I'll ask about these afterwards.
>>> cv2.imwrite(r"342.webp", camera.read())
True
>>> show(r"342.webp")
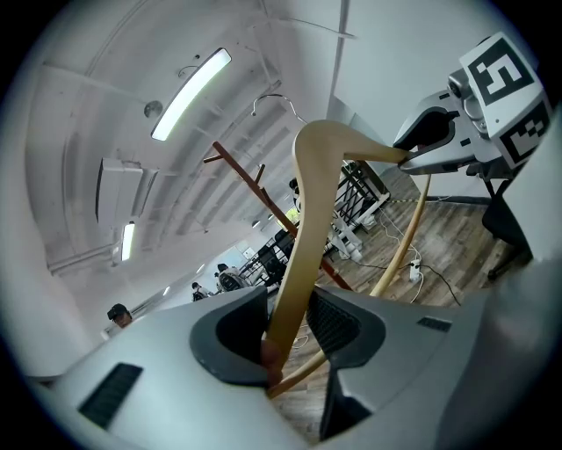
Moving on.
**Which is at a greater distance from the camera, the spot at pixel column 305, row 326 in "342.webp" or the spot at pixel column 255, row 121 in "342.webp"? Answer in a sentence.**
As for the spot at pixel column 305, row 326 in "342.webp" and the spot at pixel column 255, row 121 in "342.webp", the farther away is the spot at pixel column 255, row 121 in "342.webp".

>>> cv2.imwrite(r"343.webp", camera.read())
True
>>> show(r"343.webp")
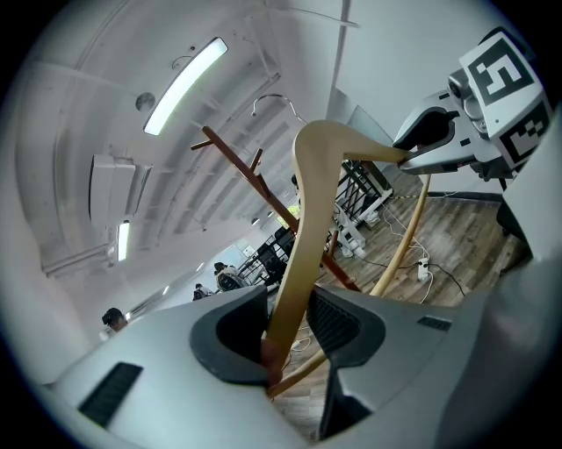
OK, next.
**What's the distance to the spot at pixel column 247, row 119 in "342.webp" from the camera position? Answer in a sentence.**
The spot at pixel column 247, row 119 in "342.webp" lies at roughly 2.63 m from the camera.

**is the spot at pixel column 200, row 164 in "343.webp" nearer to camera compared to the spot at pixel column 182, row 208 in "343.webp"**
yes

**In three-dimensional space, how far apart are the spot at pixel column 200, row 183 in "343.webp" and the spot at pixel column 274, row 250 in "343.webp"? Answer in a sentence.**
The vector from the spot at pixel column 200, row 183 in "343.webp" to the spot at pixel column 274, row 250 in "343.webp" has a length of 2.67 m.

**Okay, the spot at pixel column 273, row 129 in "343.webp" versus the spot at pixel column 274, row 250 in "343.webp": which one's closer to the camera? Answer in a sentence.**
Of the two, the spot at pixel column 273, row 129 in "343.webp" and the spot at pixel column 274, row 250 in "343.webp", the one nearest the camera is the spot at pixel column 274, row 250 in "343.webp".

